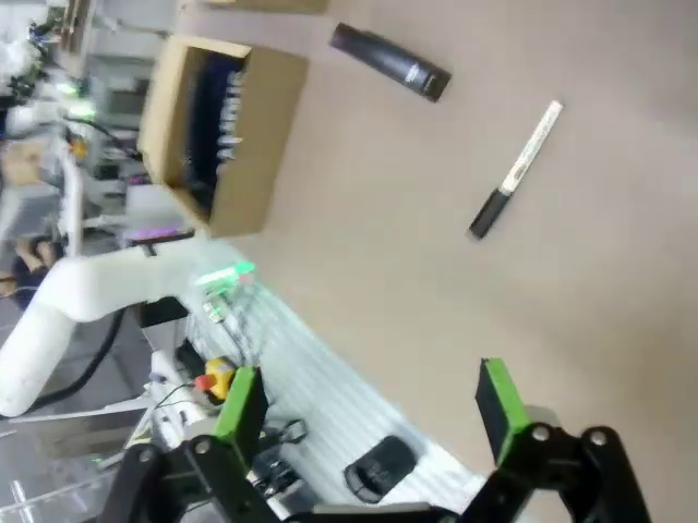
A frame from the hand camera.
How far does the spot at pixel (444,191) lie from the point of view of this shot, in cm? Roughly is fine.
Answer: I'd say 35 cm.
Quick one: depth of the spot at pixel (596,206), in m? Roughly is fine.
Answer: It's roughly 0.26 m from the lens.
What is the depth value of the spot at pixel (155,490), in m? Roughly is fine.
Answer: Around 0.08 m.
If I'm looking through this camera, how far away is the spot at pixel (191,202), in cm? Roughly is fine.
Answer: Roughly 54 cm from the viewpoint.
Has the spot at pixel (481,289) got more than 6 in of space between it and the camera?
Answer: Yep.
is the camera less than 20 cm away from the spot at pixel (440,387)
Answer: Nope.
